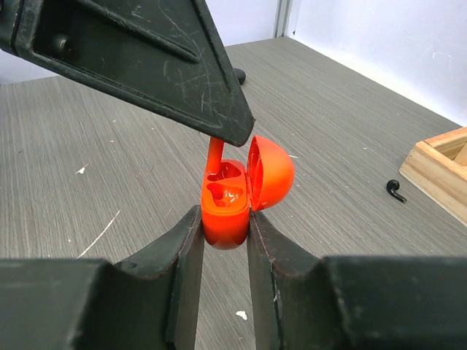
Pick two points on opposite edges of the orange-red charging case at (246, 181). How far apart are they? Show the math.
True size ≈ 4.8 cm
Edges: (203, 229), (279, 146)
Apparent size = √((279 - 203)² + (229 - 146)²) = 113 px
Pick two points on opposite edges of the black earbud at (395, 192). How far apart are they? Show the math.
True size ≈ 2.9 cm
Edges: (390, 180), (399, 201)
Apparent size = √((399 - 390)² + (201 - 180)²) = 23 px
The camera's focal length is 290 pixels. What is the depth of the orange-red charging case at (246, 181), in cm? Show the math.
Distance from the camera = focal length · true size / apparent size = 290 · 4.8 / 113 = 12.3 cm
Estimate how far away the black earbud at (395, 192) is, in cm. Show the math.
Distance from the camera = focal length · true size / apparent size = 290 · 2.9 / 23 = 36.6 cm
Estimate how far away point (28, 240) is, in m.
0.301
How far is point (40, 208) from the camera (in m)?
0.331
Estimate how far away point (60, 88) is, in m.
0.538
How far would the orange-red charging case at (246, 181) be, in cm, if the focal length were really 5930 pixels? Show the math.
Distance from the camera = focal length · true size / apparent size = 5930 · 4.8 / 113 = 251.9 cm
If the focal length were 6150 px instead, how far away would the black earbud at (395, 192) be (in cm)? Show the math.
Distance from the camera = focal length · true size / apparent size = 6150 · 2.9 / 23 = 775.4 cm
